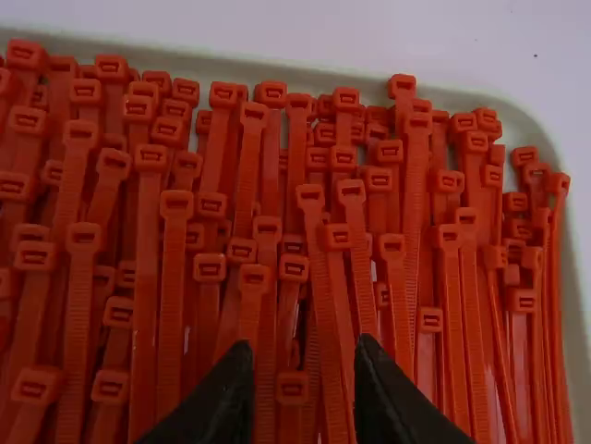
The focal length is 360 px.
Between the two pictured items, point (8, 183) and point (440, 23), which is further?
point (440, 23)

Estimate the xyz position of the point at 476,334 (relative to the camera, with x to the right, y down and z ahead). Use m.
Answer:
(0.059, 0.037, 0.123)

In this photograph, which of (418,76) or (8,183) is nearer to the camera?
(8,183)

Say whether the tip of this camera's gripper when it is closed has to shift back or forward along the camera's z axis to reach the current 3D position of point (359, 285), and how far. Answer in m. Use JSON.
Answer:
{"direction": "forward", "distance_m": 0.019}

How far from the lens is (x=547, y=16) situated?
18.4cm

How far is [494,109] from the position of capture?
0.493 ft

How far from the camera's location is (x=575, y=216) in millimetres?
143

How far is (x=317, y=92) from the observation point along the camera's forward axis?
0.135 m

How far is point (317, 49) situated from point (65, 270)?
12.2 centimetres

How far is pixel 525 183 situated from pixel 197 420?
0.149 m

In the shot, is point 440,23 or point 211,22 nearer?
point 211,22

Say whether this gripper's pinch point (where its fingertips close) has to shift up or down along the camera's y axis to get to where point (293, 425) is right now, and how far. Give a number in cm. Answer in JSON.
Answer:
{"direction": "down", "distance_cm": 2.3}

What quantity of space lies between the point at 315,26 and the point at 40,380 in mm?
154

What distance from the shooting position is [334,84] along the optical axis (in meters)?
0.136

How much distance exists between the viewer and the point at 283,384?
0.103 m

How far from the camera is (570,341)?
13.6 cm

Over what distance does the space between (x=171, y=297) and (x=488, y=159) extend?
0.126 metres

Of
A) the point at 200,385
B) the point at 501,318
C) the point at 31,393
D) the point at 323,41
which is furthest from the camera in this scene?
the point at 323,41

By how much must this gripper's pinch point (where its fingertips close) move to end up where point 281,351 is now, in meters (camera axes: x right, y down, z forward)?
(-0.007, 0.003, 0.012)

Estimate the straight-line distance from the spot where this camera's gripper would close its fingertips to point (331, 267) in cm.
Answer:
2.9

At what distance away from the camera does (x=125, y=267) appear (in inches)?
4.01

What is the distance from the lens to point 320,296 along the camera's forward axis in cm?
11.1

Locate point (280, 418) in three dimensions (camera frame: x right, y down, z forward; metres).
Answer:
(-0.007, 0.055, 0.102)

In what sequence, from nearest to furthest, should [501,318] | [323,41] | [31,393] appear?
[31,393] → [501,318] → [323,41]

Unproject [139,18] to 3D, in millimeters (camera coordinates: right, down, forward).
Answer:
(-61, -77, 132)

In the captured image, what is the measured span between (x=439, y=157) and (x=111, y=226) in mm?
119

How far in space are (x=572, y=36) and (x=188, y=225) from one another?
21.3 centimetres
